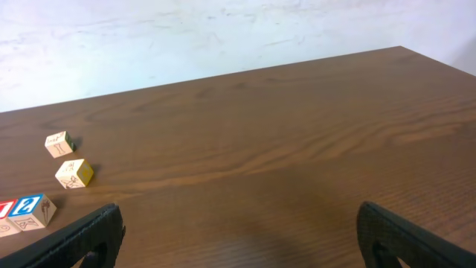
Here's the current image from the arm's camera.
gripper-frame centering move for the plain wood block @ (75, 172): left: 9 inches, down: 5 inches
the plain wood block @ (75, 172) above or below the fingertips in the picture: above
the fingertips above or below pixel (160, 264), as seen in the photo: above
